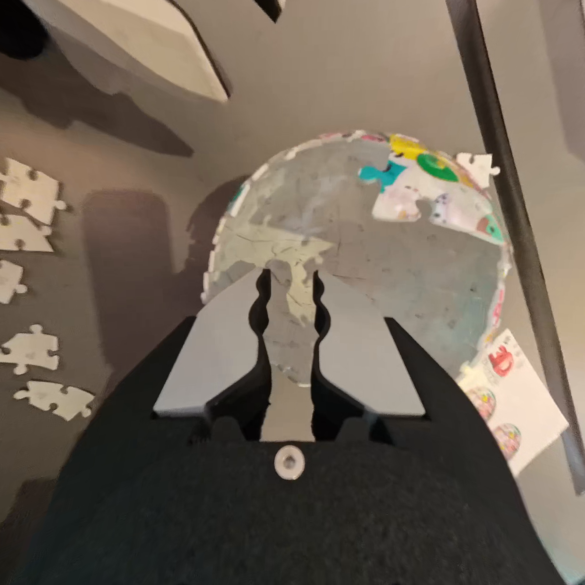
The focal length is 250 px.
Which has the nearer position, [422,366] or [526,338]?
[422,366]

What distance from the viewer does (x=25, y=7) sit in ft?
0.277

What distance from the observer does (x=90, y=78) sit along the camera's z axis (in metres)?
0.103

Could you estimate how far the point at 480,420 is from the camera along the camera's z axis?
61mm

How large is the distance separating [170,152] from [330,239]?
127mm

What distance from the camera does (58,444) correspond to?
17.9 cm

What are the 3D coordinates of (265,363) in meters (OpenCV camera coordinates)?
(-0.008, 0.022, 0.075)

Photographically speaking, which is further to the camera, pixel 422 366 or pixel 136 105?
pixel 136 105

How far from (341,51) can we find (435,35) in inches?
2.87

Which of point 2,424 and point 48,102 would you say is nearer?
point 48,102

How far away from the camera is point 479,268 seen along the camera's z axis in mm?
80

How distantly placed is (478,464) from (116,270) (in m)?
0.205

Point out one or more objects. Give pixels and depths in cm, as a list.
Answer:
- leaflet (512, 402): 24.6 cm

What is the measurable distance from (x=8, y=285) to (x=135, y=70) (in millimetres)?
166

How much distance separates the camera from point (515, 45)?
189mm

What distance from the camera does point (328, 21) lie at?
16.6 cm

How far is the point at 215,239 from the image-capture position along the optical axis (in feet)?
0.364

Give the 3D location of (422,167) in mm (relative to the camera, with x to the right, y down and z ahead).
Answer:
(37, -35, 69)
